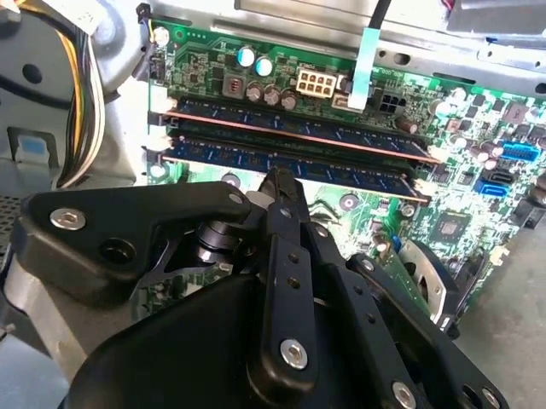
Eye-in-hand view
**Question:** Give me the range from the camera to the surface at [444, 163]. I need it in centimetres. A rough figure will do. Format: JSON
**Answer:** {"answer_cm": 20}

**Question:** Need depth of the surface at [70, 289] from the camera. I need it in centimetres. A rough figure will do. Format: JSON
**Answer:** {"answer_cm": 6}

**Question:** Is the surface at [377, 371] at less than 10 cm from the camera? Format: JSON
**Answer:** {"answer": true}

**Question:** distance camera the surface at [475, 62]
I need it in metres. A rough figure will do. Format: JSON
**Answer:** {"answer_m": 0.19}

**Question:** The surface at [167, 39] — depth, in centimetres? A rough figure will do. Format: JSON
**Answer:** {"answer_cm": 17}

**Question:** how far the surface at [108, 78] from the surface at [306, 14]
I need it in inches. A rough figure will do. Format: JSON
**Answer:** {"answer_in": 4}

